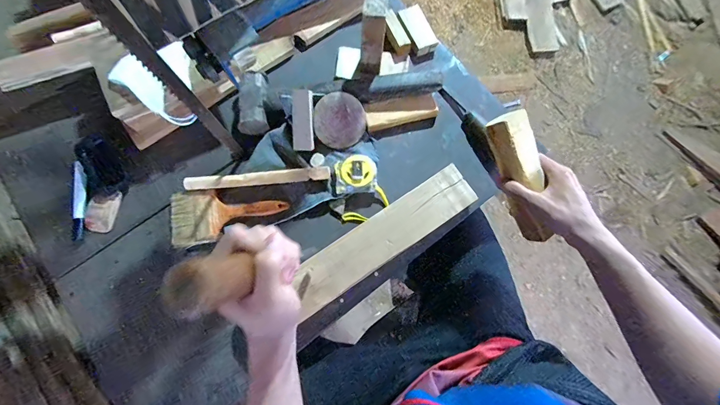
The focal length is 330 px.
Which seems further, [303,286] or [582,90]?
[582,90]

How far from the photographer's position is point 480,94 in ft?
2.06

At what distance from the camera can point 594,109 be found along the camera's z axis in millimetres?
1514

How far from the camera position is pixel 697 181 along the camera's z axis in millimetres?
1389

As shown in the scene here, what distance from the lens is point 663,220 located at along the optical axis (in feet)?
4.46

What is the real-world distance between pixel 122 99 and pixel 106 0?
26.0 cm

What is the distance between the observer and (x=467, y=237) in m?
0.62

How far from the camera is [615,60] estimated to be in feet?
5.18

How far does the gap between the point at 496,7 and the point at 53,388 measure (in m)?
2.29

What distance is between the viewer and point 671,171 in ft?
4.63

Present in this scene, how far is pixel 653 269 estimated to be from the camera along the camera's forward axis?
4.277 feet

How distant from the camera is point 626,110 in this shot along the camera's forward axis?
1514 mm

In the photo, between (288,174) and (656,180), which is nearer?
(288,174)

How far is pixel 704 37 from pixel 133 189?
247.0 centimetres

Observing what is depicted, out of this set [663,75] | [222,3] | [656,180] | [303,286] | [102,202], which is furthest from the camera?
[663,75]

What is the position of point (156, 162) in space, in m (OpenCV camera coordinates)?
(-0.356, -0.071, 0.586)

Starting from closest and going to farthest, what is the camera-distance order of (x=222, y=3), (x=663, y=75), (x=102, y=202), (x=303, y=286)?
(x=222, y=3) → (x=303, y=286) → (x=102, y=202) → (x=663, y=75)

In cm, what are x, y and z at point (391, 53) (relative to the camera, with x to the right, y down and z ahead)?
(5.9, -28.2, 63.5)

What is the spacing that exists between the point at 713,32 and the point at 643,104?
1.966 feet

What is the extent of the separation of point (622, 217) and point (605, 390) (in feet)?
2.22

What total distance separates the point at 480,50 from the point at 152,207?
1556 millimetres

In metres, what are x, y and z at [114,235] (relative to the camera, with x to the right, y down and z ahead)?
(-0.402, 0.055, 0.549)
